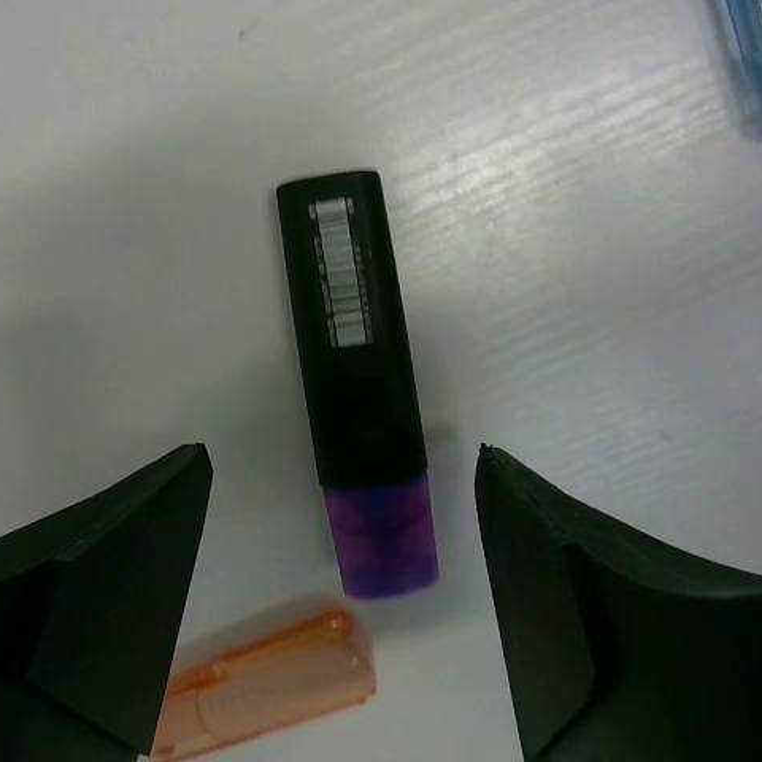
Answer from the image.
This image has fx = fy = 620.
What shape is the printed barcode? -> It is a long, narrow rectangle.
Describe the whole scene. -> A black highlighter with a purple end lies on a pale, shiny surface between two dark gripper fingers. A see-through orange object lies near the bottom left, and part of a blue, see-through object shows at the top right corner.
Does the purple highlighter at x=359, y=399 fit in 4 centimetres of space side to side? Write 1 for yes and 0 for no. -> 1
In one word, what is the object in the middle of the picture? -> Highlighter
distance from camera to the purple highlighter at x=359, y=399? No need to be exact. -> 15 centimetres or so.
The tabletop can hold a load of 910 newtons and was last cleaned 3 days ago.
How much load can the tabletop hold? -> 910 newtons
